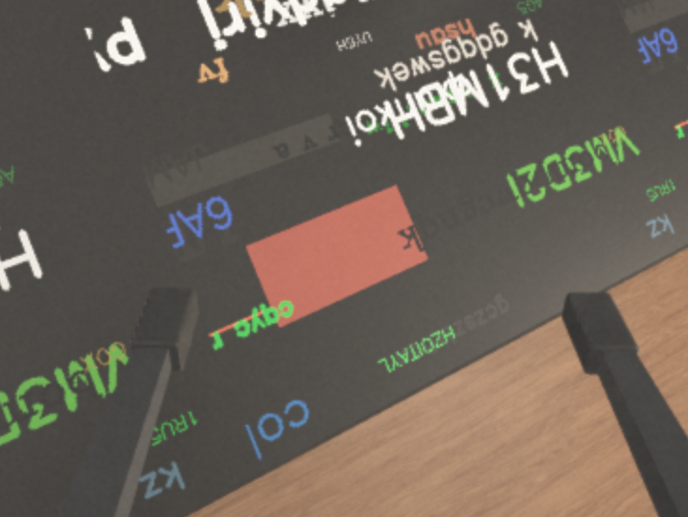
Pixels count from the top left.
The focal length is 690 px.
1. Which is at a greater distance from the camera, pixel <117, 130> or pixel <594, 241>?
pixel <594, 241>
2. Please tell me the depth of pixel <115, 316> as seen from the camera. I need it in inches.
8.4 in
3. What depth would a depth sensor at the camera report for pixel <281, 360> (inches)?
8.9 in
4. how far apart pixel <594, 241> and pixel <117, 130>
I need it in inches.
7.0 in
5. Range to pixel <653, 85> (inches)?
11.0 in
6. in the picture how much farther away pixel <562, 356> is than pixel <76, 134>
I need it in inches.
39.2 in
